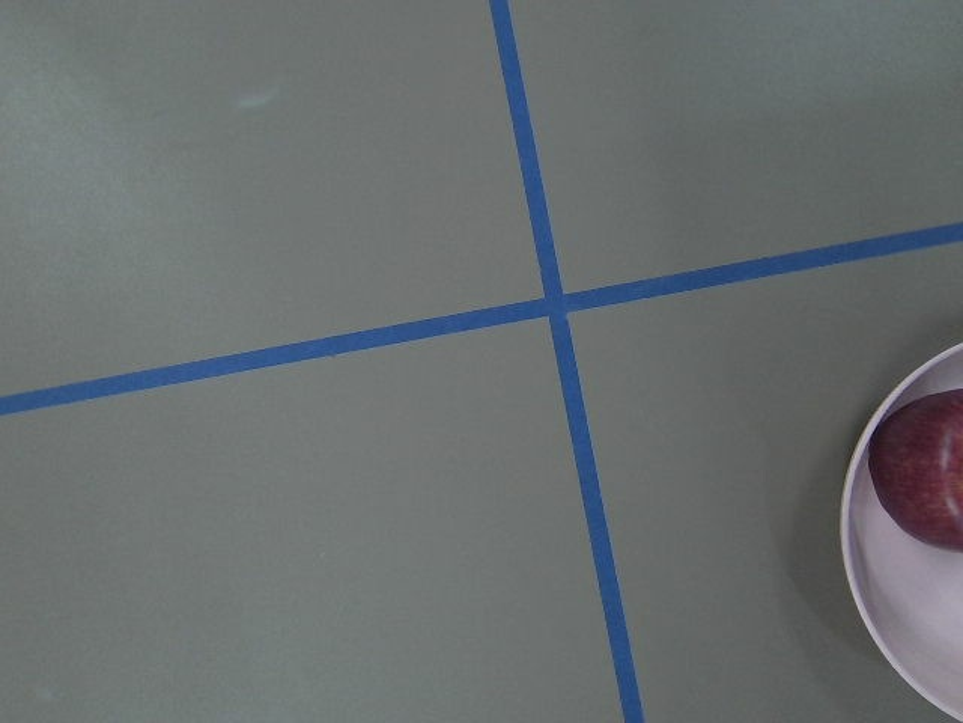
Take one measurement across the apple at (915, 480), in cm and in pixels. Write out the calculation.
Actual size ≈ 6.3 cm
Endpoints: (915, 401), (915, 536)
Size in pixels = 536 − 401 = 135 px
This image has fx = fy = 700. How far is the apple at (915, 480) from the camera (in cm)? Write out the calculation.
Distance = focal length × actual size ÷ size in pixels = 700 × 6.3 ÷ 135 = 32.7 cm
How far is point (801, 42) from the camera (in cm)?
37.8
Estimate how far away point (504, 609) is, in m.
0.368
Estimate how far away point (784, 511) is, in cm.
36.7
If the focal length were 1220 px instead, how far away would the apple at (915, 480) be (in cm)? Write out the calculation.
Distance = focal length × actual size ÷ size in pixels = 1220 × 6.3 ÷ 135 = 56.9 cm
